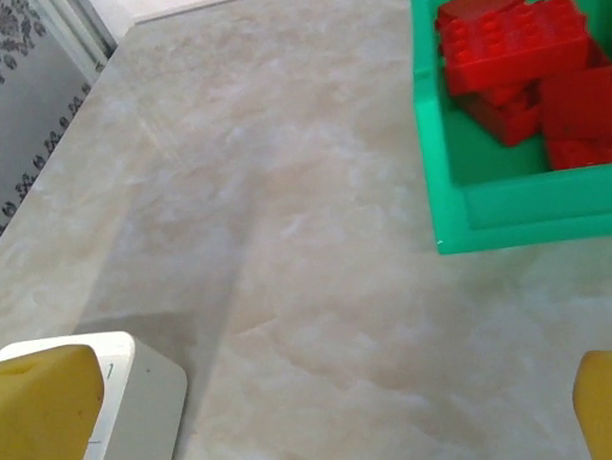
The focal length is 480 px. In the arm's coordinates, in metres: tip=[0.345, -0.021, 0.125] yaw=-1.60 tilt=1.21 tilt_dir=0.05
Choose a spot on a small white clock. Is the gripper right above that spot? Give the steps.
Small white clock: pixel (141, 402)
Spot straight below the gripper: below the picture
Gap right in the picture: about -0.102 m
Gap up in the picture: about 0.032 m
Picture right, in the arm's axes = (cos(yaw), sin(yaw)) = (cos(-1.60), sin(-1.60)) = (-0.029, -1.000)
Picture up, in the arm's axes = (-sin(yaw), cos(yaw)) = (1.000, -0.029)
Move = gap right * picture right + gap up * picture up = -0.102 * (-0.029, -1.000) + 0.032 * (1.000, -0.029) = (0.035, 0.101) m
New position = tip + move = (0.345, -0.021) + (0.035, 0.101) = (0.380, 0.080) m
Length of the move = sqrt(0.035^2 + 0.101^2) = 0.107 m
Lined up (within 0.02 m)? 0.107 >= 0.02, so no
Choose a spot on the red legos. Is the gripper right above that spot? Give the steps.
Red legos: pixel (535, 55)
Spot straight below the gripper: below the picture
Gap right in the picture: about 0.084 m
Gap up in the picture: about 0.162 m
Picture right, in the arm's axes = (cos(yaw), sin(yaw)) = (cos(-1.60), sin(-1.60)) = (-0.029, -1.000)
Picture up, in the arm's axes = (-sin(yaw), cos(yaw)) = (1.000, -0.029)
Move = gap right * picture right + gap up * picture up = 0.084 * (-0.029, -1.000) + 0.162 * (1.000, -0.029) = (0.160, -0.089) m
New position = tip + move = (0.345, -0.021) + (0.160, -0.089) = (0.505, -0.110) m
Length of the move = sqrt(0.160^2 + (-0.089)^2) = 0.183 m
Lined up (within 0.02 m)? 0.183 >= 0.02, so no
